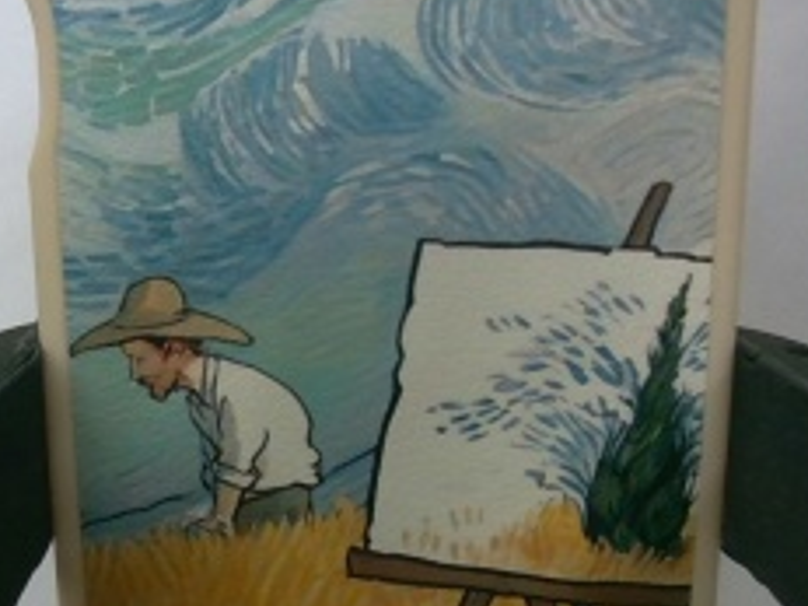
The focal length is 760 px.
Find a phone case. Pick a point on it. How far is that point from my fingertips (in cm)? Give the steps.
Where the fingertips would meet: at (384, 352), depth ≈ 11.2 cm
Phone case: at (393, 141), depth ≈ 7.3 cm
Forward = object depth - fingertip depth = 7.3 - 11.2 = -3.9 cm
Right of the fingertips ≈ -0.3 cm
Down from the fingertips ≈ -2.2 cm
Distance = √(forward² + right² + down²) = √((-3.9)² + (-0.3)² + (-2.2)²) = 4.5 cm
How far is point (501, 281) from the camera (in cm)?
7.4
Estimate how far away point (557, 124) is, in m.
0.072
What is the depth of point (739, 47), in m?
0.072
